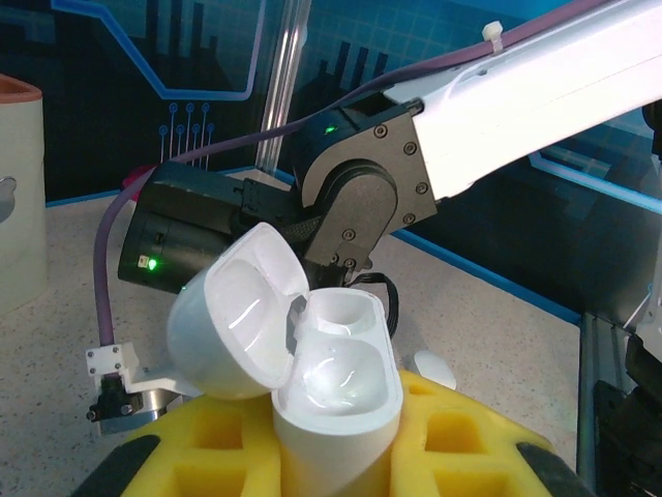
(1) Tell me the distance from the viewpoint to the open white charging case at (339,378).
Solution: about 0.067 m
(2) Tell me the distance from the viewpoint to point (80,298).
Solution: about 0.423 m
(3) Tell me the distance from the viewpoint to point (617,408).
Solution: about 0.478 m
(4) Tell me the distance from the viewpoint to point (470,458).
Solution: about 0.057 m
